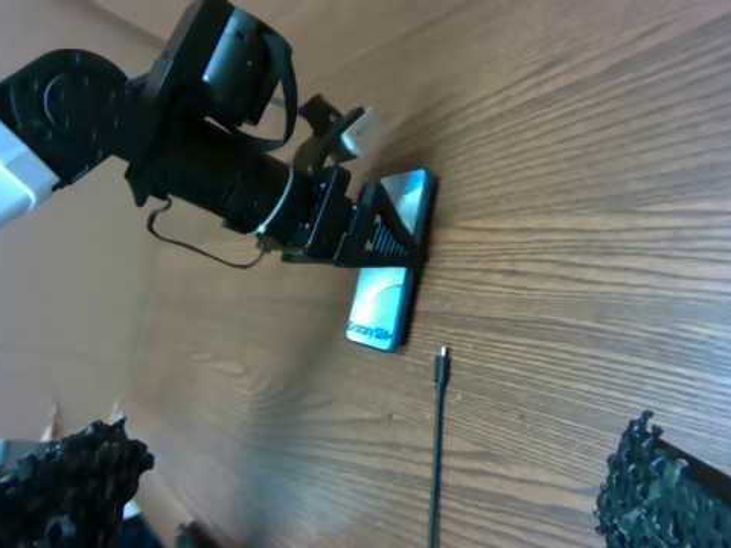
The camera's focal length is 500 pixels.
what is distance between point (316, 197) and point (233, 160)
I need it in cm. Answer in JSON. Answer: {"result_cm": 6.2}
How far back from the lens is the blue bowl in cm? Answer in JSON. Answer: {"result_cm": null}
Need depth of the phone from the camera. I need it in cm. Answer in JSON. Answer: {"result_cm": 40.8}
